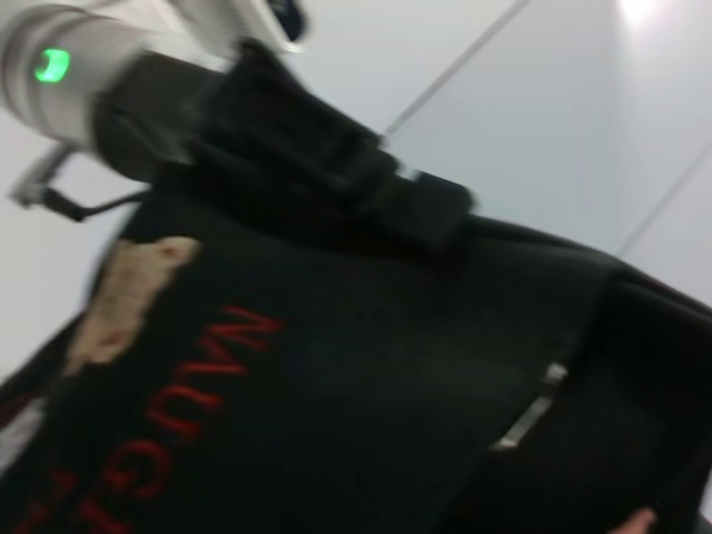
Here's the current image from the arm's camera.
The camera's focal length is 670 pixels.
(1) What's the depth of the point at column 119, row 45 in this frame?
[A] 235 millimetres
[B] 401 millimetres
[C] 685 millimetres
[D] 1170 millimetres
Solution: A
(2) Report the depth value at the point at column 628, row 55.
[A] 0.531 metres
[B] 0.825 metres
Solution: B
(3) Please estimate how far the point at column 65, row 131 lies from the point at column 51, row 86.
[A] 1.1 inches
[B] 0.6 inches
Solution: B
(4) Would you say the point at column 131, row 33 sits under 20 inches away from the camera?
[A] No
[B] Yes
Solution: B
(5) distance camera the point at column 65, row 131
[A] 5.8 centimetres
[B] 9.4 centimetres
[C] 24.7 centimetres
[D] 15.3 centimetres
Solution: C
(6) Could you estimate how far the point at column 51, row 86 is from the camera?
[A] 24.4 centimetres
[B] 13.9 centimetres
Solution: A
